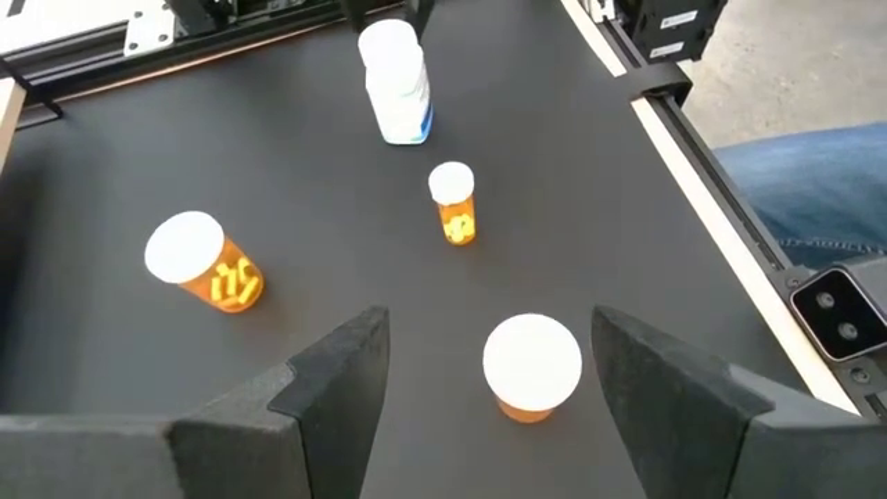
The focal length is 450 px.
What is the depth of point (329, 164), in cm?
36.6
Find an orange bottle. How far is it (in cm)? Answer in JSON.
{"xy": [531, 368], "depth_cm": 20.8}
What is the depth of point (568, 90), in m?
0.372
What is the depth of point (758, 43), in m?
1.474
